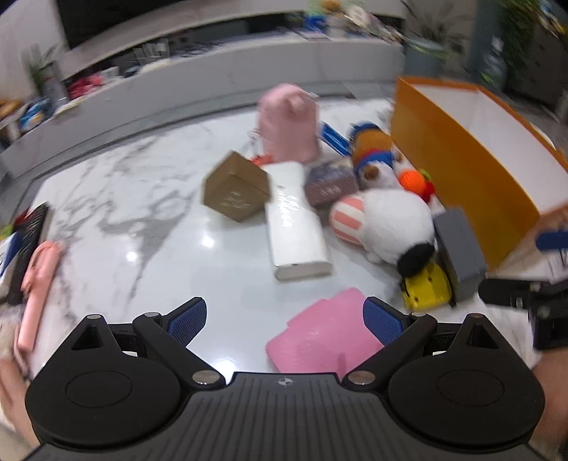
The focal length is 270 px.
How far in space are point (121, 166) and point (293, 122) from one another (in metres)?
0.354

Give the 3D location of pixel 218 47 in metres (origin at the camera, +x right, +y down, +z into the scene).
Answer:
(-0.437, -1.242, 1.366)

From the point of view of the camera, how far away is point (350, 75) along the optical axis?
1.512 m

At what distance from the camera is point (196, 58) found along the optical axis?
125.3 cm

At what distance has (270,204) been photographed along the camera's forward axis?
30.6cm

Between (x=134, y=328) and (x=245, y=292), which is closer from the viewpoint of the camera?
(x=134, y=328)

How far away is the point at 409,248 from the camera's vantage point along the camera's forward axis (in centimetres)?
22.5

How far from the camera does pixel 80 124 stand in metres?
1.314

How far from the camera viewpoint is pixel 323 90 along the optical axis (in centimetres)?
146.8

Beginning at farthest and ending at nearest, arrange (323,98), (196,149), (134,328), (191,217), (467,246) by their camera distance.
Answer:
1. (323,98)
2. (196,149)
3. (191,217)
4. (467,246)
5. (134,328)

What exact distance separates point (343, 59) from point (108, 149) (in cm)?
159.0

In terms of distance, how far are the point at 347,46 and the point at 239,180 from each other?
64.28 inches

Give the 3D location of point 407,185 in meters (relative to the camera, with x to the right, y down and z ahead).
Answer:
(0.159, -0.067, 0.313)

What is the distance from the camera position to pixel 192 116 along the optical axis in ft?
4.508

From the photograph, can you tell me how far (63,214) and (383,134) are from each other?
0.581 meters

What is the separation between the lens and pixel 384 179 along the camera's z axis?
29.6 cm

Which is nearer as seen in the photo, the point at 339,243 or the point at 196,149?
the point at 339,243

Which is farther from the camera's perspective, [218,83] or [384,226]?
[218,83]

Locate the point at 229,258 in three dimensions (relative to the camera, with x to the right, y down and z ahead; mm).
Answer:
(-64, 25, 303)

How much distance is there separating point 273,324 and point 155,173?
33.2cm

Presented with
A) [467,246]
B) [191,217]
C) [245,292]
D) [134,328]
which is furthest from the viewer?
[191,217]

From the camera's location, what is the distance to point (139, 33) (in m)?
1.168

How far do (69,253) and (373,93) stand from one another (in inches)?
67.75
